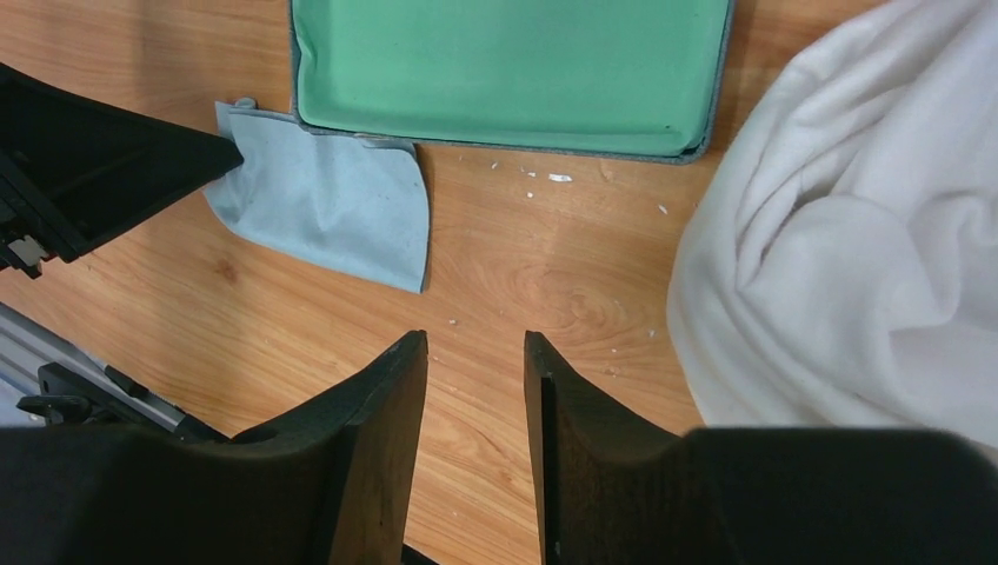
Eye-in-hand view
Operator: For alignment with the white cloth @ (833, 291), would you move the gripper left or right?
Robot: Right.
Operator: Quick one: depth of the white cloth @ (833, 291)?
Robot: 4.3 inches.
